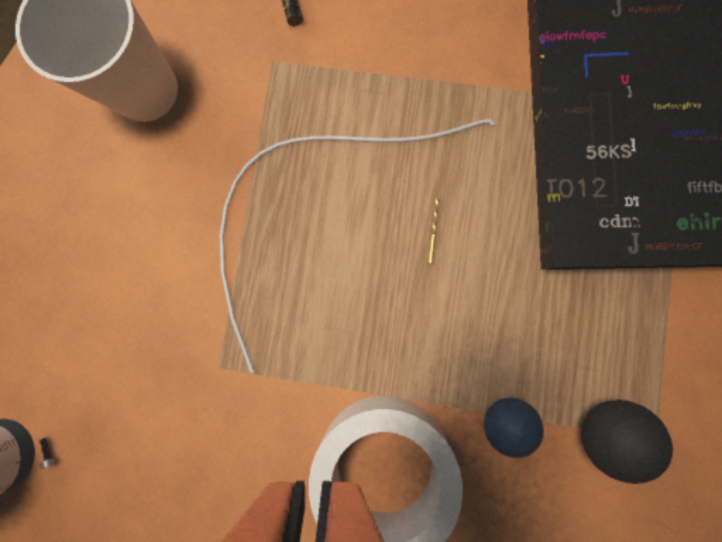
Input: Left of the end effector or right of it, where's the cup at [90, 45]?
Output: From what I can see, left.
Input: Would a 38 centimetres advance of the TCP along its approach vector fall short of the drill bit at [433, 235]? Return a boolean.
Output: False
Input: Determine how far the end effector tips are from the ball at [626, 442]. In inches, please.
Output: I estimate 10.8 inches.
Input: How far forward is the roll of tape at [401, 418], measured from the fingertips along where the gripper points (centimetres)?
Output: Around 18.1 centimetres forward.
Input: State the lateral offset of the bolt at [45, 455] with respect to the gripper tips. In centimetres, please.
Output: Just about 24.9 centimetres left.
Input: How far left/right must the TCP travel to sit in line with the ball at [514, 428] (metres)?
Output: Estimate: 0.119 metres right.
